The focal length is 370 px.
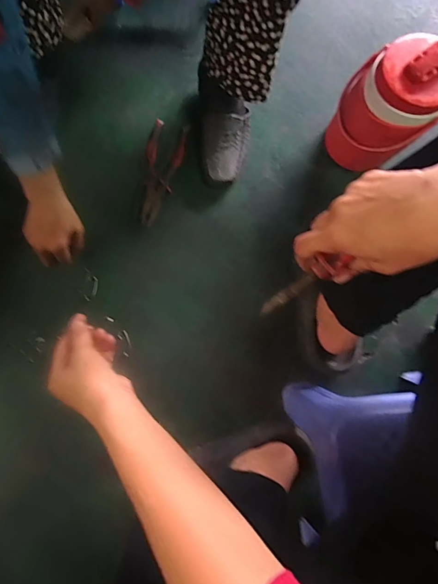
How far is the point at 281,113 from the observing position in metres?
0.674

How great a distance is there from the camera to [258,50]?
47.9cm

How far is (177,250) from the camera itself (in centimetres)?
63.9

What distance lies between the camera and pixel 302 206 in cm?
66.7

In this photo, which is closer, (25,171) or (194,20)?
(25,171)

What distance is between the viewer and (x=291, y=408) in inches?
23.76

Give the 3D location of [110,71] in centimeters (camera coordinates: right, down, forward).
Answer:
(-20.6, -41.6, 63.7)

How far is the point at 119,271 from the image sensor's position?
2.048 ft

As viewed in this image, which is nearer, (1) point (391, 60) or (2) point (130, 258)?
(1) point (391, 60)

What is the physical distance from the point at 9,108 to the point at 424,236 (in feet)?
1.409

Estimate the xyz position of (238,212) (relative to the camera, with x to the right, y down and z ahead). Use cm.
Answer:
(3.1, -14.5, 65.5)

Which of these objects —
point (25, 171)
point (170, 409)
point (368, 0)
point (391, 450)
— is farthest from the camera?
point (368, 0)

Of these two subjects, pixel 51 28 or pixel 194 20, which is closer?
pixel 51 28

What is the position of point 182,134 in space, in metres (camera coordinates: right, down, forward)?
(-0.068, -0.287, 0.639)

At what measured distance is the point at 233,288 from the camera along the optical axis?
2.101 ft

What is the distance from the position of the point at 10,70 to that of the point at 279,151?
45.9 cm

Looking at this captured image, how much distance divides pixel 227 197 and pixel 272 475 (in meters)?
0.425

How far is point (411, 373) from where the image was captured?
2.143 feet

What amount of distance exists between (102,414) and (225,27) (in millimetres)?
520

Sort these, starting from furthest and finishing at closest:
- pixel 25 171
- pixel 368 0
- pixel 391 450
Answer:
pixel 368 0 → pixel 391 450 → pixel 25 171

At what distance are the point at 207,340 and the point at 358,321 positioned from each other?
231 mm

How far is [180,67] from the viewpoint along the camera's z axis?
0.678 meters

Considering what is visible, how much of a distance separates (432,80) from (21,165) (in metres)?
0.535
